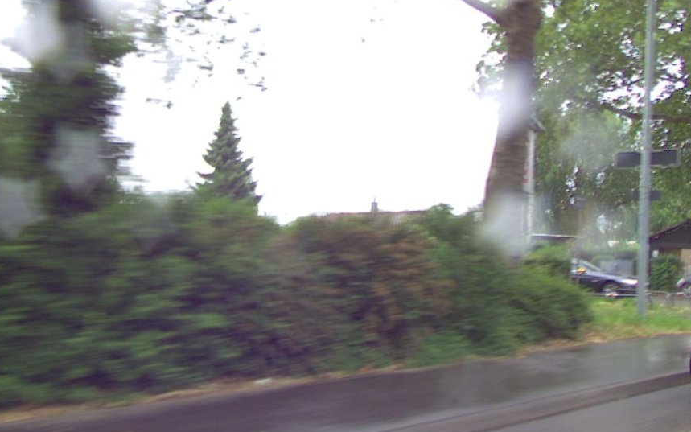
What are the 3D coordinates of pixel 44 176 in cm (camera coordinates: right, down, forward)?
(-285, -37, 727)

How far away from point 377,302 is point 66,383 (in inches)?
178

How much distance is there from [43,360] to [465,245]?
24.1 ft

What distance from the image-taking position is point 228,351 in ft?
27.4

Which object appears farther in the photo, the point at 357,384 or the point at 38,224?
the point at 357,384

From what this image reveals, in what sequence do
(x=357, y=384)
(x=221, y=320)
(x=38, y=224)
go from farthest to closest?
1. (x=357, y=384)
2. (x=221, y=320)
3. (x=38, y=224)

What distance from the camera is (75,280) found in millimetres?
7145

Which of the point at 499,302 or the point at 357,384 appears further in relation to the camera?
the point at 499,302

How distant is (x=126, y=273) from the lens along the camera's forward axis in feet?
26.1

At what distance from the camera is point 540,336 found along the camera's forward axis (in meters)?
13.8

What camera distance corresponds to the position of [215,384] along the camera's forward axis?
837 cm

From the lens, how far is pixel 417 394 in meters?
11.0

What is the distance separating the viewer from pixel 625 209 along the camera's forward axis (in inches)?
2151

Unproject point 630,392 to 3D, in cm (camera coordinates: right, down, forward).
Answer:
(334, 204, 1001)

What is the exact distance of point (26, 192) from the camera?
7070 millimetres

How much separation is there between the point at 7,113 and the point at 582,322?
10728mm

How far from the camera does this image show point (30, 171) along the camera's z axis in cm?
740

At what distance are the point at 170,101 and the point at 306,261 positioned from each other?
27.2 ft

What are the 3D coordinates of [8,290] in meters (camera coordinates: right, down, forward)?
(-3.02, 0.63, 6.81)

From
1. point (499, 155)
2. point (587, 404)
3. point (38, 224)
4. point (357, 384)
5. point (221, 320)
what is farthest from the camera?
point (499, 155)

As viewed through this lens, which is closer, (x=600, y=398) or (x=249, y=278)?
(x=249, y=278)

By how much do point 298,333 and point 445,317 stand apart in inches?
141

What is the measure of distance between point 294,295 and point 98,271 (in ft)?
8.00
